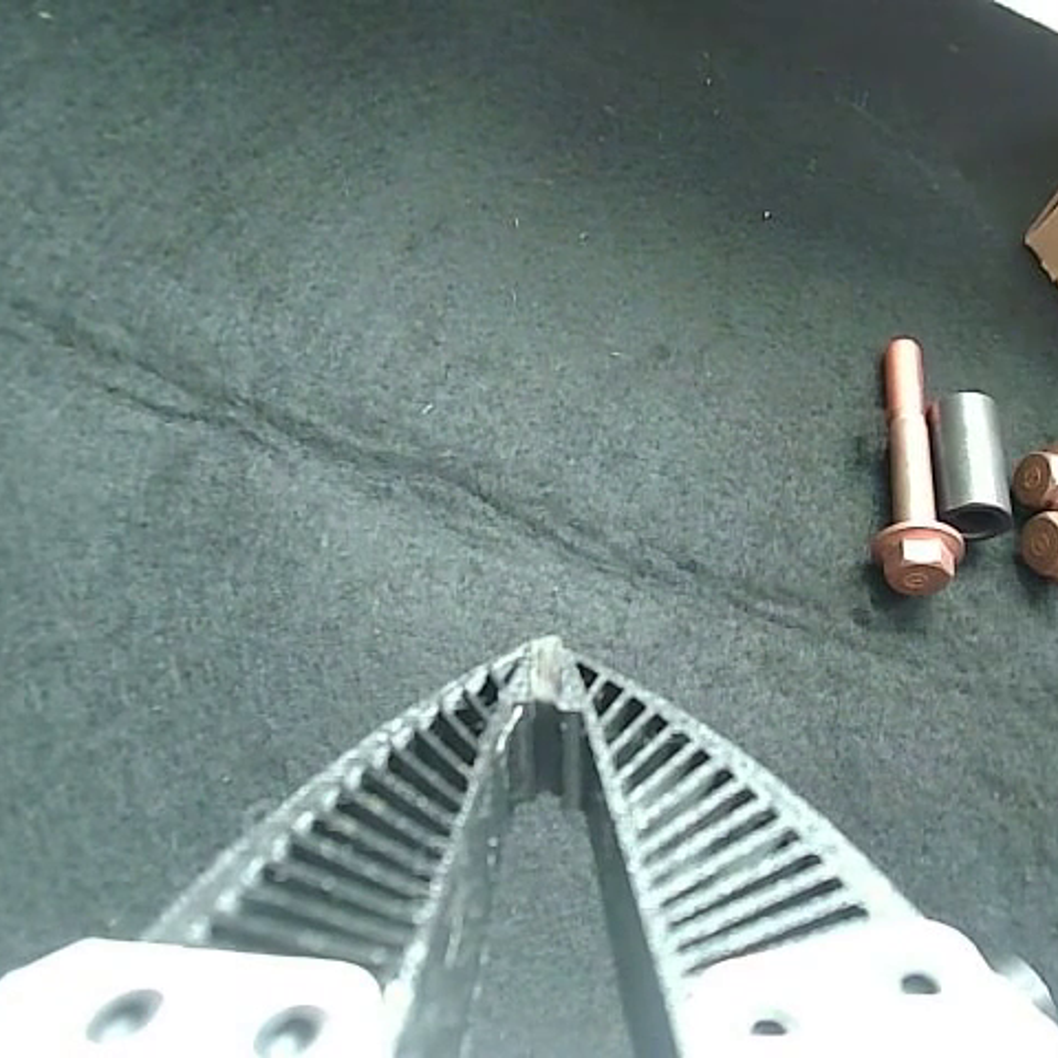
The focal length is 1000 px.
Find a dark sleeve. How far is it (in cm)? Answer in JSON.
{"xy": [968, 466], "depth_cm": 23.6}
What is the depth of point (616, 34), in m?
0.301
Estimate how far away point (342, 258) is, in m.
0.229
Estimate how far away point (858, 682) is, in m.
0.216
